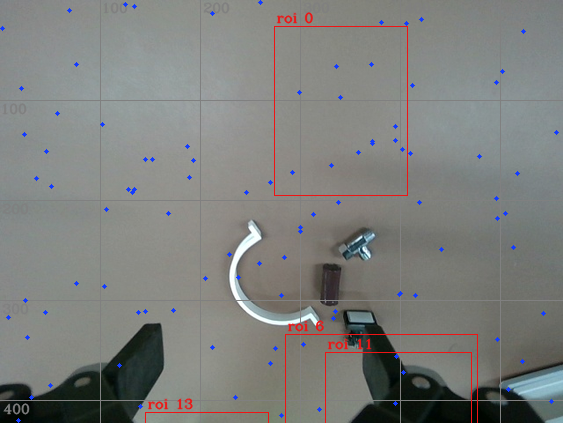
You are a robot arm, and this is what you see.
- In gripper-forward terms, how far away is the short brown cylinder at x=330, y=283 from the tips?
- The short brown cylinder at x=330, y=283: 36.2 cm.
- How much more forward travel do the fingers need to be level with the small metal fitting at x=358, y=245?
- 35.7 cm ahead.
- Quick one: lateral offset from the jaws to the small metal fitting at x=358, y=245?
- Roughly 12.3 cm to the right.
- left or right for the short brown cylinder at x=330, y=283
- Right, that's it.
